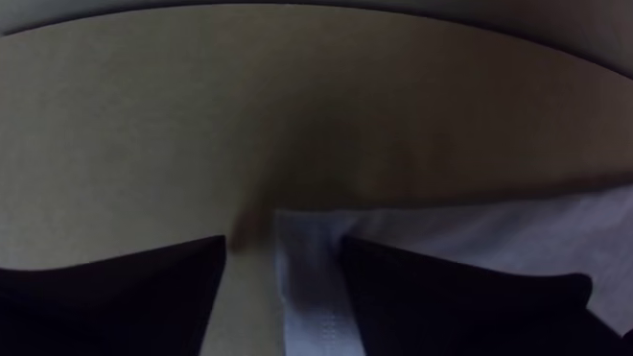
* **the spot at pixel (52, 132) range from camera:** 0.126 meters
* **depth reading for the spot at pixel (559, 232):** 0.123 meters
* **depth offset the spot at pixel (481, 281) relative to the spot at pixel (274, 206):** -0.066 meters
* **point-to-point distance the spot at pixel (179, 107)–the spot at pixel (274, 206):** 0.059 meters
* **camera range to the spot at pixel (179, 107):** 0.130 meters
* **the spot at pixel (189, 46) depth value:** 0.135 meters
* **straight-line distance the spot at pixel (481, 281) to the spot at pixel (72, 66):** 0.193 meters
